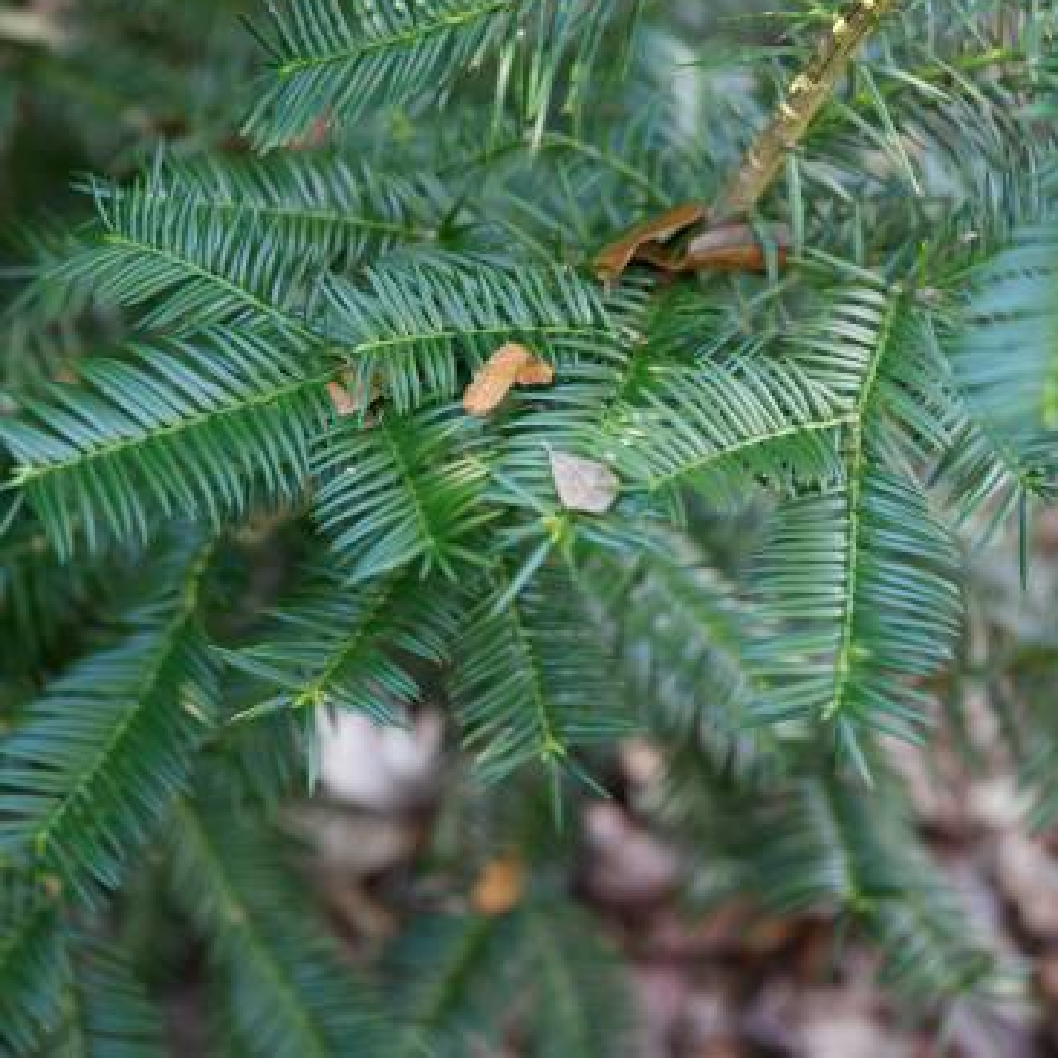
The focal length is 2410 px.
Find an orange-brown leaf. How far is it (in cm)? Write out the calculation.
Position in the image: (646, 238)
Opposite edges: (596, 270), (703, 203)
Apparent size = sqrt((703 - 596)^2 + (270 - 203)^2) = 126 px
True size: about 4.4 cm
Depth = focal length * true size / apparent size = 2410 * 4.4 / 126 = 84.2 cm
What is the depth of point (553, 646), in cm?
83.3
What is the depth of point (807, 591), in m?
0.740
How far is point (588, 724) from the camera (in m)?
0.819
